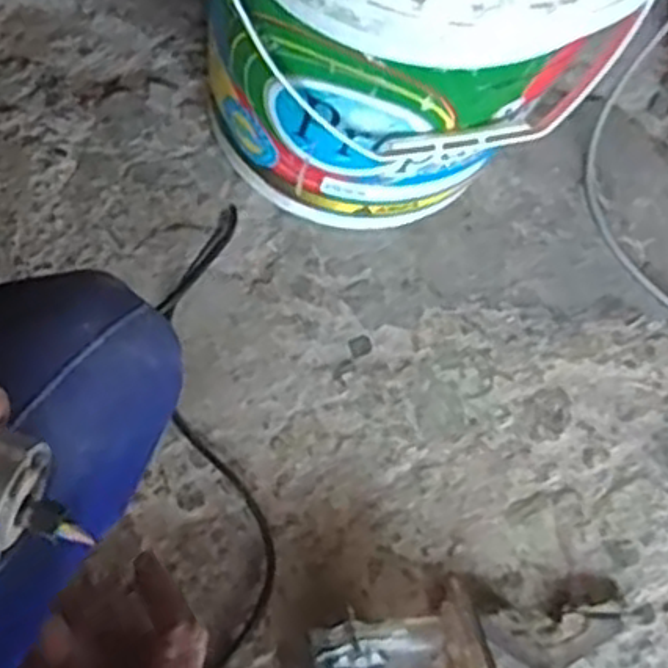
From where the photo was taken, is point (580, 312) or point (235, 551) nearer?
point (235, 551)

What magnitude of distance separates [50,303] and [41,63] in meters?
0.408

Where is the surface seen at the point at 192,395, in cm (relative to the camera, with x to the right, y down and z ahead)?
(-11.5, 4.9, 77.3)

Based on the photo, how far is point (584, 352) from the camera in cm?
85.1

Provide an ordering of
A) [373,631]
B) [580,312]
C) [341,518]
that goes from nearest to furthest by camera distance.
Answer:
1. [373,631]
2. [341,518]
3. [580,312]

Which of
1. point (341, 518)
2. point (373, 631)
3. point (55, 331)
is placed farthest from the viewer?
point (341, 518)

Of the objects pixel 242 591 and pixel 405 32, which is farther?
pixel 242 591

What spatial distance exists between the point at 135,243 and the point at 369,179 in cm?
20.8

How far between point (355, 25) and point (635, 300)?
1.421 feet

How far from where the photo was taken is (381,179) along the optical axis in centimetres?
74.5

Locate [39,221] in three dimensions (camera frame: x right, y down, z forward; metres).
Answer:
(-0.251, -0.095, 0.792)

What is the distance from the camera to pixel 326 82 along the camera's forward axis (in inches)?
24.86

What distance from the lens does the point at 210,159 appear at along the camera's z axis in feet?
2.790

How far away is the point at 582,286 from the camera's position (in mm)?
873

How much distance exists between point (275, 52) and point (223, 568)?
0.389m

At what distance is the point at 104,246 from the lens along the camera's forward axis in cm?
79.8

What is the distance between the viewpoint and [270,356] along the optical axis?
80.0cm

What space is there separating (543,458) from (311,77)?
375 mm

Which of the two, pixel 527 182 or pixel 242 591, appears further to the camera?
pixel 527 182

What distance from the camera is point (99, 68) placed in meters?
0.862

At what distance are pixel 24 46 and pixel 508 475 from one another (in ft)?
1.863

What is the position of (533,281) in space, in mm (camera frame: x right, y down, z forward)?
(168, -48, 865)

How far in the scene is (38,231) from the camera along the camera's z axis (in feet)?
2.591
